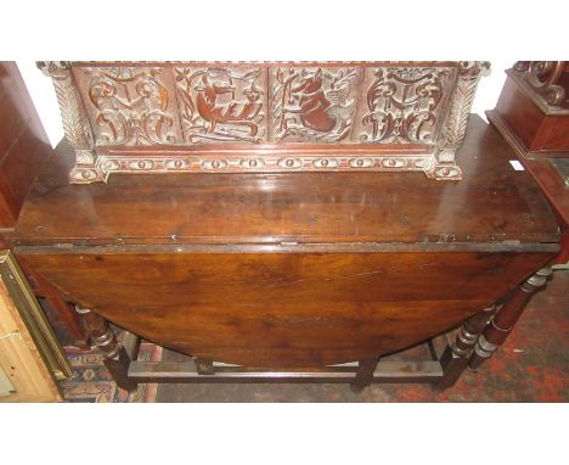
- Looking at this photo, is the turned table leg at pixel (506, 318) or the dark wood furniture at pixel (294, 265) farther from where the picture was taken?
[1] the dark wood furniture
[2] the turned table leg
- [2]
- Tell me the distance between the dark wood furniture at pixel (294, 265) and the turned table leg at pixel (506, 318).
[1] 0.75 meters
[2] 0.37 meters
- [1]
- The length of the dark wood furniture at pixel (294, 265) is what?
[1] 1.31 meters
[2] 0.75 meters
- [1]
- I'd like to know the width of the turned table leg at pixel (506, 318).
[1] 0.14 meters
[2] 0.06 meters
[3] 0.09 meters
- [2]
